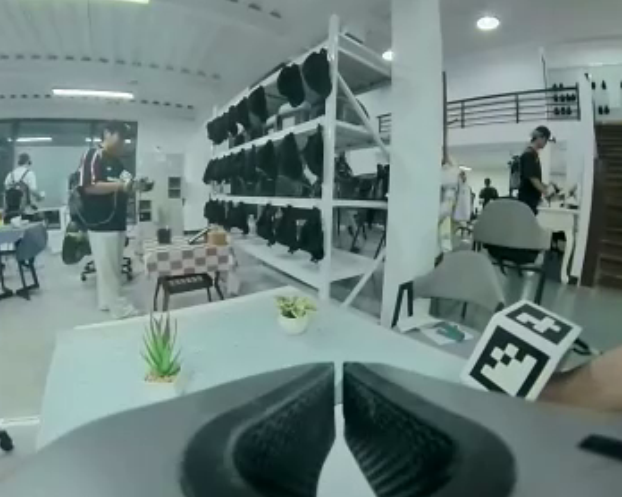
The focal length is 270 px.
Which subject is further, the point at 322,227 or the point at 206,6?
the point at 206,6

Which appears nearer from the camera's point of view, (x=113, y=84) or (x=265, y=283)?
(x=265, y=283)

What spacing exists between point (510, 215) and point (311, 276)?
3.882 ft

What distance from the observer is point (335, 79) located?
1.217 metres

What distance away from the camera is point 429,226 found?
1.532 metres

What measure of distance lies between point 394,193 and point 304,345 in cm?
124.3

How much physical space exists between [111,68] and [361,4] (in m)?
3.710

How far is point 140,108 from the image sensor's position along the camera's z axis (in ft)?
13.623

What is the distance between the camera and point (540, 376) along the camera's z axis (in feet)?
0.486

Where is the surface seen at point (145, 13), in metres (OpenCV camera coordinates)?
(-1.850, -2.482, 2.068)

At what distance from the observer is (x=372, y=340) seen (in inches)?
21.62

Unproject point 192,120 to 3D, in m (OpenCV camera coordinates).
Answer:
(-2.306, -2.403, 4.630)

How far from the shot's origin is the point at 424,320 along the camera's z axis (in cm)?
129.8

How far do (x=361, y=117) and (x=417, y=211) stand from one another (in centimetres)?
63.5

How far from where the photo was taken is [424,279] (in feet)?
4.614

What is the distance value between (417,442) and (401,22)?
2.007m

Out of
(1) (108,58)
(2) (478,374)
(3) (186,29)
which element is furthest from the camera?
(1) (108,58)

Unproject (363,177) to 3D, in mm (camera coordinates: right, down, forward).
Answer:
(348, -469, 1722)

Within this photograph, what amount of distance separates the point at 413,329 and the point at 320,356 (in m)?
0.896

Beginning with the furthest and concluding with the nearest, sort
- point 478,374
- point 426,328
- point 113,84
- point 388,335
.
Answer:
1. point 113,84
2. point 426,328
3. point 388,335
4. point 478,374

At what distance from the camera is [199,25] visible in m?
2.443

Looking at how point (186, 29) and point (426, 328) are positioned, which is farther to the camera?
point (186, 29)

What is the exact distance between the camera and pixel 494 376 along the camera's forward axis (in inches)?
7.07
